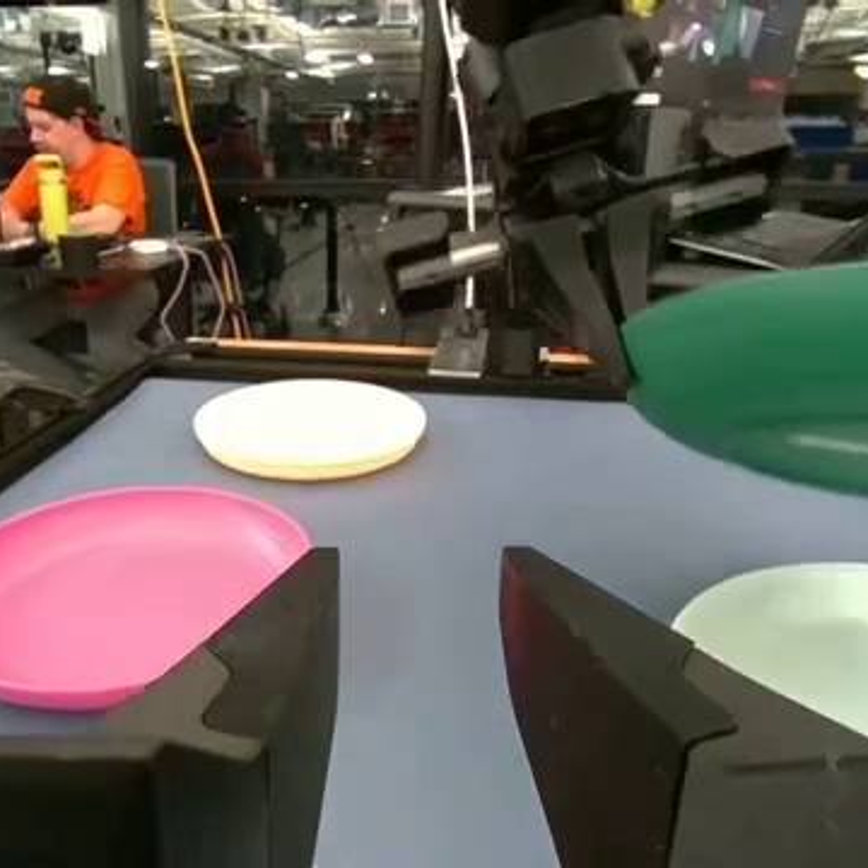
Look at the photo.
The straight-line distance between the gripper tips and the pink plate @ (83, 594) is 13.8 in.
